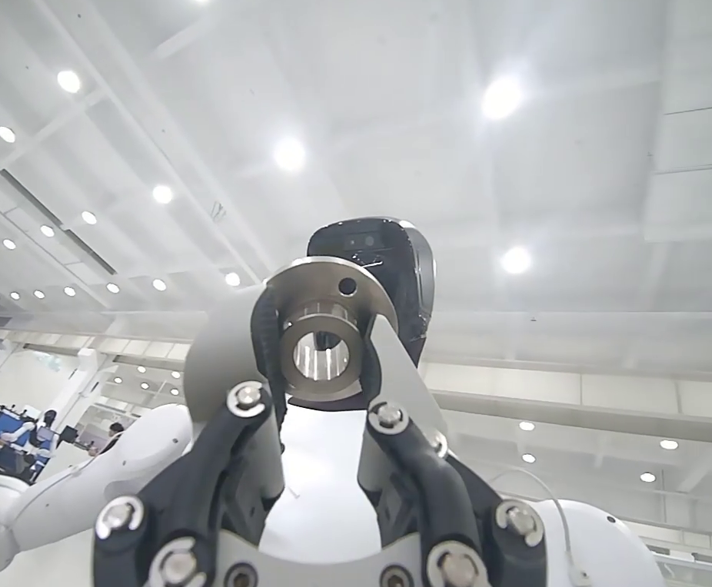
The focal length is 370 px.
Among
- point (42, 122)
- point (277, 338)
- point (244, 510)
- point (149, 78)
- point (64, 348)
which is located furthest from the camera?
point (64, 348)

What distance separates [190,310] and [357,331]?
7.84 meters

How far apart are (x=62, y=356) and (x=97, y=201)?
376.4 cm

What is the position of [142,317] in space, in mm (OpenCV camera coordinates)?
(-4557, 495, 7397)

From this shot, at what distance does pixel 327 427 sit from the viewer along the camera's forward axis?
0.37 metres

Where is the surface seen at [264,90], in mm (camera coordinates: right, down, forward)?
(-1093, -2441, 4474)

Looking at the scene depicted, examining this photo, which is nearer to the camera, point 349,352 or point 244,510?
point 244,510

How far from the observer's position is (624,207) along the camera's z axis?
4716 millimetres

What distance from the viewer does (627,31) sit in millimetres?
3686

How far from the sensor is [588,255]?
5.15m

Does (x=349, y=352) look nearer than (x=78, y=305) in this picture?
Yes

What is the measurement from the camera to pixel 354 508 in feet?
0.93

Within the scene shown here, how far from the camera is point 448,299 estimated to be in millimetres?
6015

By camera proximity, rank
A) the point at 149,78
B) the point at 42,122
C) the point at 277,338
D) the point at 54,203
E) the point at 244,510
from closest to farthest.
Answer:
the point at 244,510 < the point at 277,338 < the point at 149,78 < the point at 42,122 < the point at 54,203

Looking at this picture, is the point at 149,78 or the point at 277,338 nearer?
the point at 277,338

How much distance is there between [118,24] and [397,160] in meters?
3.71

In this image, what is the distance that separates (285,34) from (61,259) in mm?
5902

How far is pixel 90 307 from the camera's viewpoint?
7480 millimetres

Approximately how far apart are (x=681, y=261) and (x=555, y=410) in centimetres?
281.5

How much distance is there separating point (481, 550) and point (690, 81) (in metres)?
5.42

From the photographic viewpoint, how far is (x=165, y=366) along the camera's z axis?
7330 millimetres

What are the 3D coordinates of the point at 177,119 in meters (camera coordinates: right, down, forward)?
(-2.384, -2.339, 4.829)

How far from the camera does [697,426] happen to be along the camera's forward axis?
17.192ft
